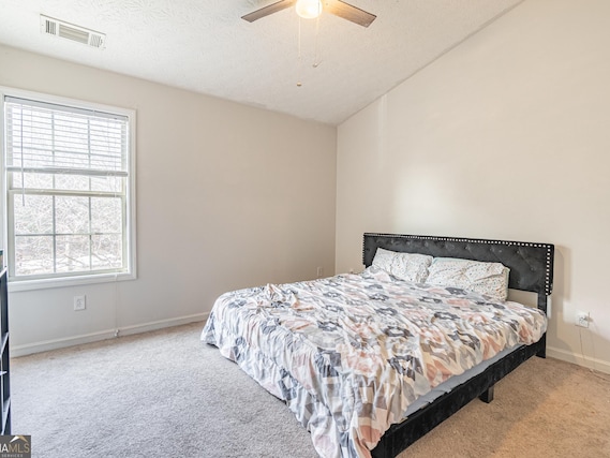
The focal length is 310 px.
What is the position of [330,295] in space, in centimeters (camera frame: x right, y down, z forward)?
(24, 61, 283)

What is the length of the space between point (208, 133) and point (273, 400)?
287cm

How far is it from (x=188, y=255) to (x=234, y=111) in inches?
71.7

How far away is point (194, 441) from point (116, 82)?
3191 millimetres

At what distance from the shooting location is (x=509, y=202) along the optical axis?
10.0 feet

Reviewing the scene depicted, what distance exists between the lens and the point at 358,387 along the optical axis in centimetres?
144

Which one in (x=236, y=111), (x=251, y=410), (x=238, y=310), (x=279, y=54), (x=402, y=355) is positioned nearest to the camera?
(x=402, y=355)

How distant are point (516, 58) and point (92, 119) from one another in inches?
163

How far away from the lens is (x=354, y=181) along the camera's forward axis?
4600 millimetres

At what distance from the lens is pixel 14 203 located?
8.82 feet

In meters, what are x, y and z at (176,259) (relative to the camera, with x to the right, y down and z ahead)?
(-1.42, 0.33, 3.44)

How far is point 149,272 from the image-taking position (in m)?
3.29

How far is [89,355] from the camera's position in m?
2.72

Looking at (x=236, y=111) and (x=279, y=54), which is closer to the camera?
(x=279, y=54)

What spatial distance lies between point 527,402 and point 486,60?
312 cm

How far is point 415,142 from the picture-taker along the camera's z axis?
3815 millimetres

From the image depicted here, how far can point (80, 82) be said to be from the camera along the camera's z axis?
2.88 metres

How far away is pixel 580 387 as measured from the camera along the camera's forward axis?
2295 mm

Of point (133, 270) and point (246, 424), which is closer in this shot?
point (246, 424)

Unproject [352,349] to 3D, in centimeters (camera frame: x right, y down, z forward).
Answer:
(26, 67, 172)

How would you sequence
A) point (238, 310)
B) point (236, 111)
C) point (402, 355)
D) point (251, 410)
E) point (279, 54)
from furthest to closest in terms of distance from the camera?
point (236, 111)
point (279, 54)
point (238, 310)
point (251, 410)
point (402, 355)

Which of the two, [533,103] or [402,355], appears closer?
[402,355]

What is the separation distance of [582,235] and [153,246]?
4.04 m
